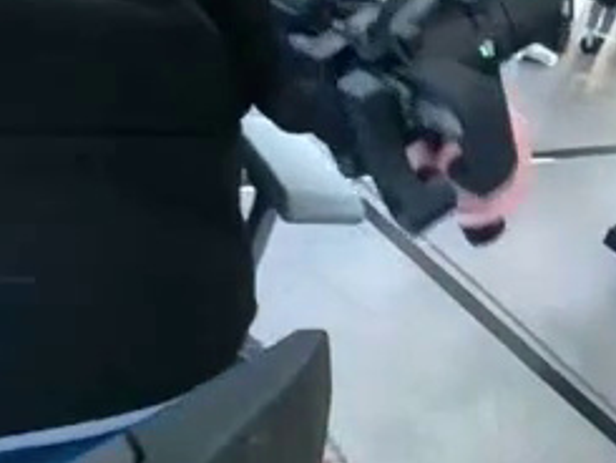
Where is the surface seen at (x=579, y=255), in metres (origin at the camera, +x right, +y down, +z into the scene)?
(0.914, 0.081, 2.647)

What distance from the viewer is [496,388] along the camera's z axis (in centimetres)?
191.5

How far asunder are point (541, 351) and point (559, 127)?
1889 mm

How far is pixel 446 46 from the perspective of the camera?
35.4cm

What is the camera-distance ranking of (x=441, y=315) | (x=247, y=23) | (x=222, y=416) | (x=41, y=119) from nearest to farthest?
(x=222, y=416), (x=41, y=119), (x=247, y=23), (x=441, y=315)

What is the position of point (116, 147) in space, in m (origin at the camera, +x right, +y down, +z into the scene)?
(-0.115, -0.053, 0.544)

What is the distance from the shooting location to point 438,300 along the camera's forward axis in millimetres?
2209

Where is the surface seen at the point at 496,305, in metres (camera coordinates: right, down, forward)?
(0.531, 0.208, 2.246)

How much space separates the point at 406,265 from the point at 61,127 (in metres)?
1.863

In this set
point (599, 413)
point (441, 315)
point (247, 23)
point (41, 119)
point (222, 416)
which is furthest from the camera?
point (441, 315)

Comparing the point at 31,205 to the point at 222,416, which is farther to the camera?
the point at 31,205

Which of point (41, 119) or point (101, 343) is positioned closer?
point (41, 119)

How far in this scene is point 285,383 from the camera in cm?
9.0

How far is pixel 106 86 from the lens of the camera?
0.524 metres

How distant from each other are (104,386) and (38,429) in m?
0.046

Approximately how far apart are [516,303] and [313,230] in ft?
2.026

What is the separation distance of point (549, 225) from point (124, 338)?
240.5cm

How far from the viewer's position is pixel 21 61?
1.621 feet

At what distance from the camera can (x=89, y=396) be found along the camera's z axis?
585 mm

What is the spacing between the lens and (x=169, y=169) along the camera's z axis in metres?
0.571

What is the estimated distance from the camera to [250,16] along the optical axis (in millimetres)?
558

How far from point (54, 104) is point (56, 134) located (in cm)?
1.8

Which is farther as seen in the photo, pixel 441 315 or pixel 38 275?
pixel 441 315
